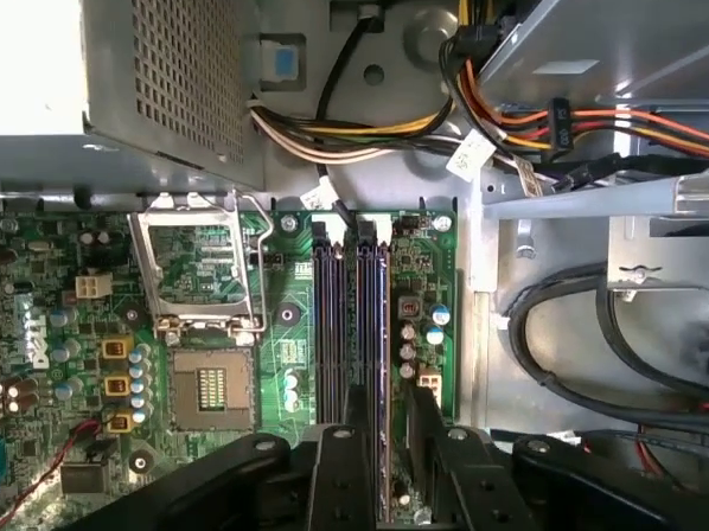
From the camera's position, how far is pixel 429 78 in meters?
0.224

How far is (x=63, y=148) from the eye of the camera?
9.2 cm

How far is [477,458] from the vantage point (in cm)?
10.0

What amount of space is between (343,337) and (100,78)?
15.8 centimetres

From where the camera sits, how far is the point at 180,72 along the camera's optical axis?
4.73 inches

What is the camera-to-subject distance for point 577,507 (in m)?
0.091

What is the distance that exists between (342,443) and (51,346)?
0.183 meters

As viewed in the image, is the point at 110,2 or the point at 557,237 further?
the point at 557,237

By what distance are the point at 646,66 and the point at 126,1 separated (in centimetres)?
16.0

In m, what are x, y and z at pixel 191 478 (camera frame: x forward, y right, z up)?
(0.091, -0.032, -0.042)

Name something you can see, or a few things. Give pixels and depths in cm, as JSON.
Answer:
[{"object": "ram", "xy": [383, 376], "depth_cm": 21.0}, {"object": "processor socket", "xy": [209, 388], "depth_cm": 22.6}]

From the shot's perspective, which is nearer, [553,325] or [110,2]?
[110,2]

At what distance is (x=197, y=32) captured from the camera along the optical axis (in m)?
0.133

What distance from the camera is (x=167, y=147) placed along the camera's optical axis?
11.1 centimetres

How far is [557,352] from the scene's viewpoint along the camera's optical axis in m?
0.243

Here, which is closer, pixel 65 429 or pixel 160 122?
pixel 160 122

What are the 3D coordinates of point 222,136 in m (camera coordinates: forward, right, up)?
(0.158, -0.044, 0.043)

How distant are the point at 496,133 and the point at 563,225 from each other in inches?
2.92
